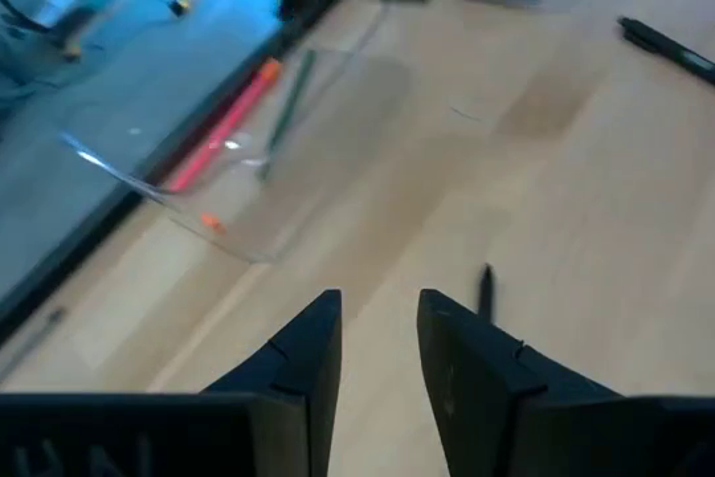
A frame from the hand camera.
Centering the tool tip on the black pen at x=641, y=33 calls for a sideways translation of 22 centimetres to the right.
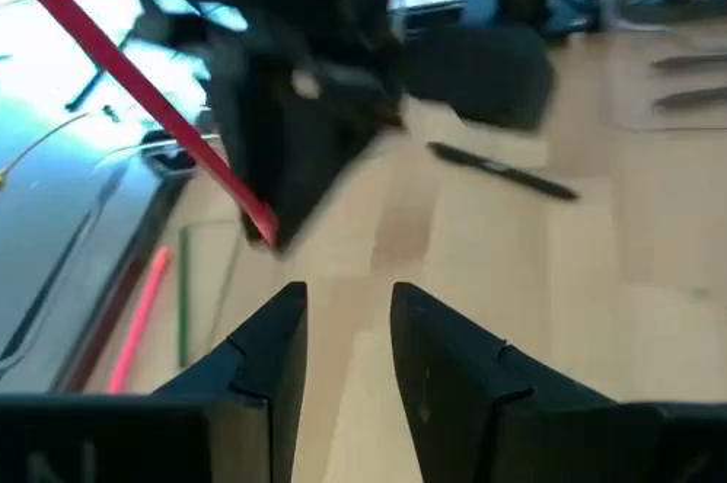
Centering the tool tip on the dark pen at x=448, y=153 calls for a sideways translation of 12 centimetres to the right.
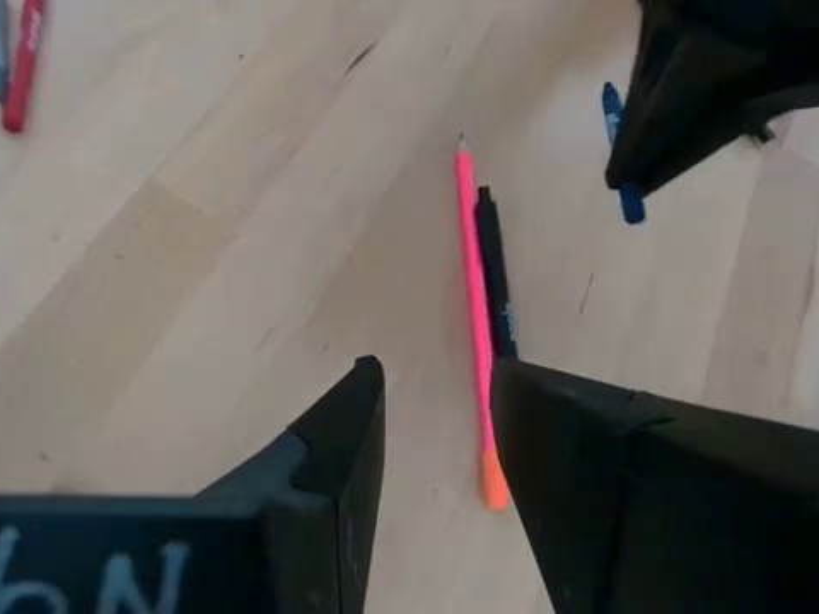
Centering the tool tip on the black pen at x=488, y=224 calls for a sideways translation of 4 centimetres to the right.
